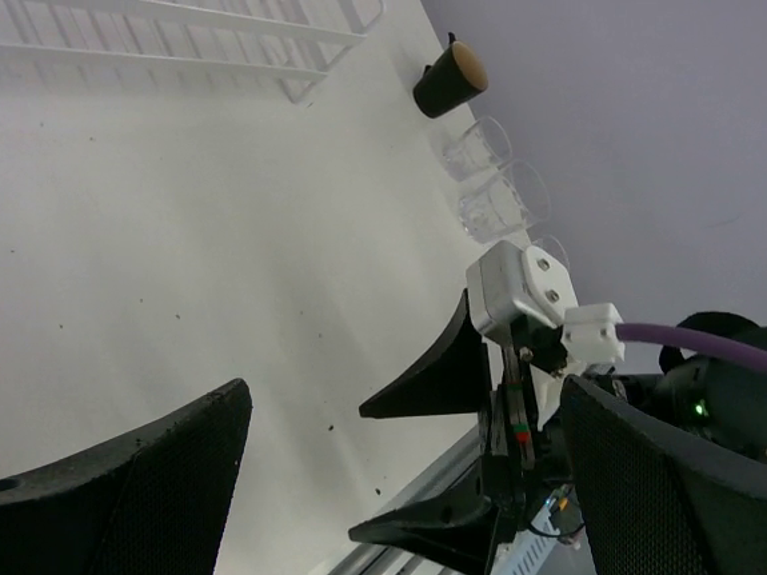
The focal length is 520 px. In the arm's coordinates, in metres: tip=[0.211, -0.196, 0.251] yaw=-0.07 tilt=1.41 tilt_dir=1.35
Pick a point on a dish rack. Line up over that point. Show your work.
Dish rack: at (187, 36)
Going straight down, the gripper lands at: (122, 490)
Offset right in the image ≈ -0.038 m, after correcting for the viewing angle (in raw pixels, the point is right of the landing spot)
Offset up in the image ≈ 0.375 m
Image right, in the arm's axes = (cos(yaw), sin(yaw)) = (cos(-0.07), sin(-0.07)) = (0.998, -0.070)
Image up, in the arm's axes = (-sin(yaw), cos(yaw)) = (0.070, 0.998)
Move = offset right · image right + offset up · image up = -0.038 · (0.998, -0.070) + 0.375 · (0.070, 0.998) = (-0.012, 0.377) m
New position = tip + move = (0.211, -0.196) + (-0.012, 0.377) = (0.199, 0.181) m
Length of the move = √((-0.012)² + 0.377²) = 0.377 m
Lined up to begin with (within 0.02 m)? 0.377 ≥ 0.02, so no
